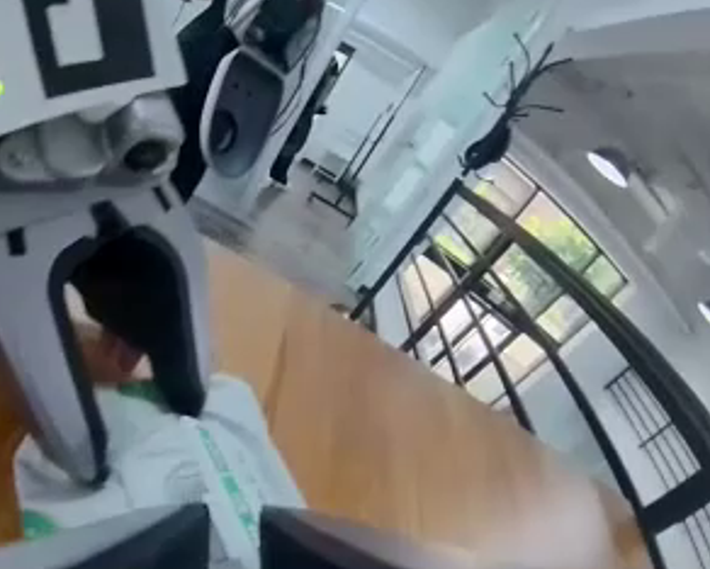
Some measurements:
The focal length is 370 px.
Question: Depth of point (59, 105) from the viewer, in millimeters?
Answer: Looks like 79 mm.

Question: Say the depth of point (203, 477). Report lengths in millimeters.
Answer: Approximately 130 mm.

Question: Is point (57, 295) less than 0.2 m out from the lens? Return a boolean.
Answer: True

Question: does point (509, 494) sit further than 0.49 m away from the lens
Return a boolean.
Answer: False

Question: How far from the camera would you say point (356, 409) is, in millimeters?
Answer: 306 mm, roughly.

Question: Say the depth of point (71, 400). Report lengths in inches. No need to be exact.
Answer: Close to 4 in.

